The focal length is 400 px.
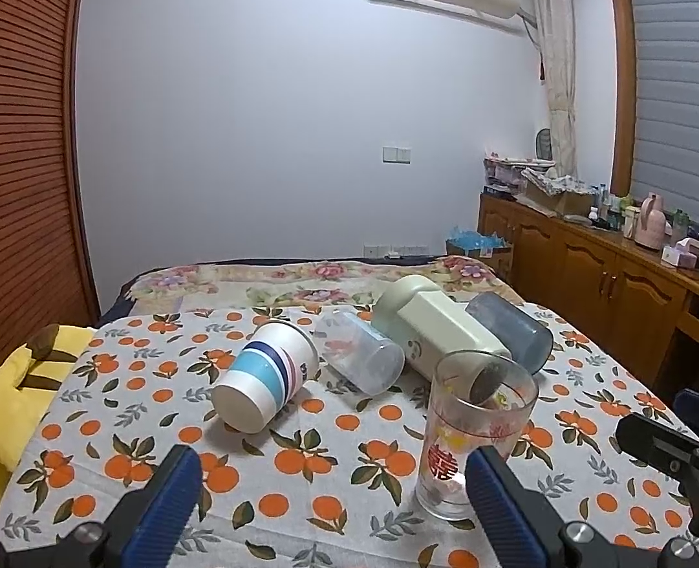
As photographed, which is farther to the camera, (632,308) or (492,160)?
(492,160)

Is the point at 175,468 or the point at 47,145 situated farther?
the point at 47,145

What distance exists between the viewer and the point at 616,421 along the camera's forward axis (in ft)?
1.092

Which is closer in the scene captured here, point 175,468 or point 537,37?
point 175,468

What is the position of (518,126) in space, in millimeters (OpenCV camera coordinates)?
(1121, -1085, 2344)

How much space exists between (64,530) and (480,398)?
30.1 centimetres

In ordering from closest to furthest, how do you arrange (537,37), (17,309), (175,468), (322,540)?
(175,468) < (322,540) < (17,309) < (537,37)

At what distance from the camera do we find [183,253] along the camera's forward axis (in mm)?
2178

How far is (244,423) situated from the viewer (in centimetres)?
29.5

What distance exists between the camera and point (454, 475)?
0.691 feet

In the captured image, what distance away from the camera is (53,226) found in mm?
920

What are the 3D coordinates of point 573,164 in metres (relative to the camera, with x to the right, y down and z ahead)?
(1.323, -0.755, 2.026)

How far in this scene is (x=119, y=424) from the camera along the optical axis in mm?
293

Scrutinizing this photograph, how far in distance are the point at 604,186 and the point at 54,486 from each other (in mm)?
2392

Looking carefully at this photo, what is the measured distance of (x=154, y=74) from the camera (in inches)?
69.96

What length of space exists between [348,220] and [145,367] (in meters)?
2.032

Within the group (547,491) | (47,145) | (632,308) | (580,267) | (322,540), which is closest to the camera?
(322,540)

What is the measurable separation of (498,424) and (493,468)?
0.342 ft

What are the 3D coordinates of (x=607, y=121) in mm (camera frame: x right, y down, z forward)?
(1436, -973, 1758)

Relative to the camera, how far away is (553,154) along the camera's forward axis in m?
2.074

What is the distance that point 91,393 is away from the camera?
0.326 metres

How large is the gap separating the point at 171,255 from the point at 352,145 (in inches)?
48.05

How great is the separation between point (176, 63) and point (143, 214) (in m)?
0.886
